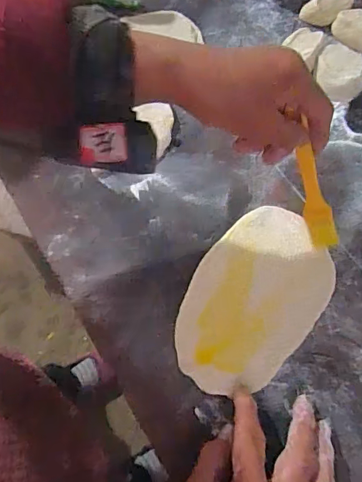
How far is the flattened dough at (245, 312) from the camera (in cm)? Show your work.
Endpoints: (305, 223), (182, 372)
True span ≈ 16.4 cm
Span in pixels = √((305 − 182)² + (372 − 223)²) = 193 px
Focal length ≈ 440 px
Depth = focal length × true span ÷ span in pixels = 440 × 16.4 ÷ 193 = 37.4 cm
